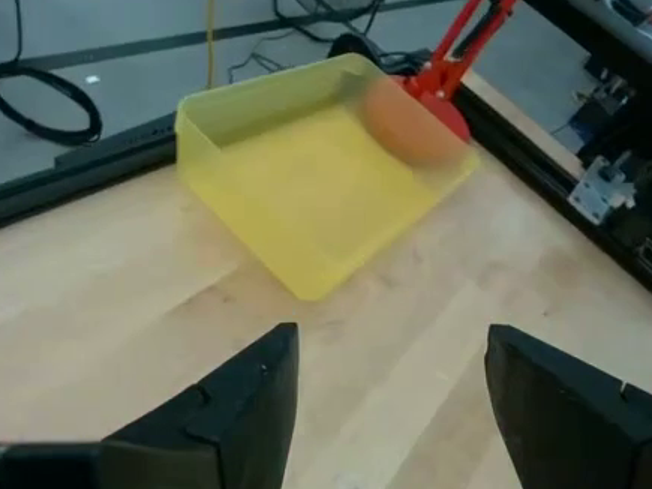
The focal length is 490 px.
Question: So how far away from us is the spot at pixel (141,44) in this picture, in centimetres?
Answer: 185.7 centimetres.

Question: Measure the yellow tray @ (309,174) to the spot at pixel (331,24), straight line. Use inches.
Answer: 92.5 inches.

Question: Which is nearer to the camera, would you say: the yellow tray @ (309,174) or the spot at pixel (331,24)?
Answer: The yellow tray @ (309,174).

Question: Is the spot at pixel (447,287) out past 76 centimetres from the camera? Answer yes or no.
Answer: No.

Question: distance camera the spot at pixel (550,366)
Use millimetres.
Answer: 79 millimetres.

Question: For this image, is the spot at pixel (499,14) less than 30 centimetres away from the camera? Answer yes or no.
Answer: No.

